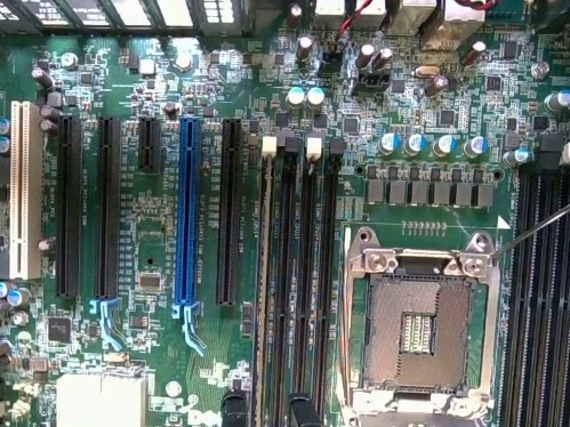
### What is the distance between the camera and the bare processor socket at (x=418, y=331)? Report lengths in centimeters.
approx. 22.3 cm

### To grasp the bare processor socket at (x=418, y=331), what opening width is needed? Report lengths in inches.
approx. 1.9 in

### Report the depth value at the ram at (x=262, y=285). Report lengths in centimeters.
approx. 22.4 cm

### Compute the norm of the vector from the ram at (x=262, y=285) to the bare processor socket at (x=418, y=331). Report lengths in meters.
approx. 0.081 m

